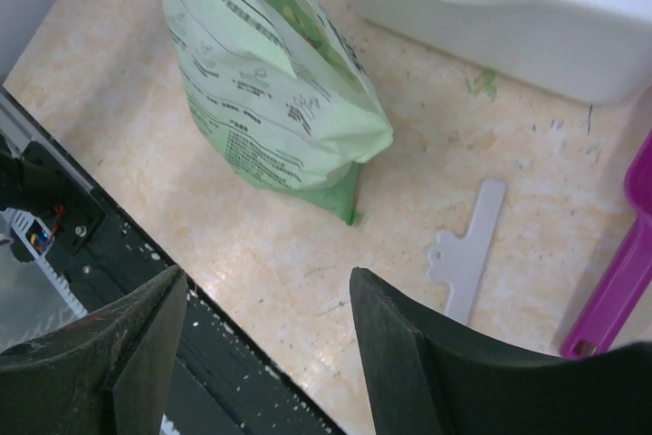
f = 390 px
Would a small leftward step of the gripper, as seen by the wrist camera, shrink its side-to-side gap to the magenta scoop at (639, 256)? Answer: No.
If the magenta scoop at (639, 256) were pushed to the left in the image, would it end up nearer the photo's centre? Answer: Yes.
